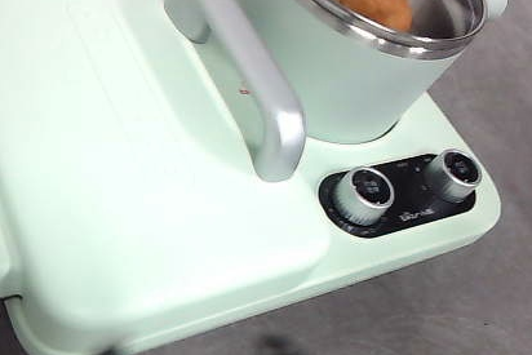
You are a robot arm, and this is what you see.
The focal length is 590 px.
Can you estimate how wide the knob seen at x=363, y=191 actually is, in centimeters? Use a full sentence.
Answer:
To fit around the knob seen at x=363, y=191, the fingers should spread 3.7 cm.
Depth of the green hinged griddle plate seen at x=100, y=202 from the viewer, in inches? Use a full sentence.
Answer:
In camera coordinates, the green hinged griddle plate seen at x=100, y=202 has a depth of 11.2 in.
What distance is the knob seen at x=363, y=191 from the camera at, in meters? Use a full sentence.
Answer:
The range from the camera to the knob seen at x=363, y=191 is 0.356 m.
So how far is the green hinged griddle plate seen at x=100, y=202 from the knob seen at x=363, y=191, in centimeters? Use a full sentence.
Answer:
Measured point to point, the green hinged griddle plate seen at x=100, y=202 and the knob seen at x=363, y=191 are 16.5 cm apart.
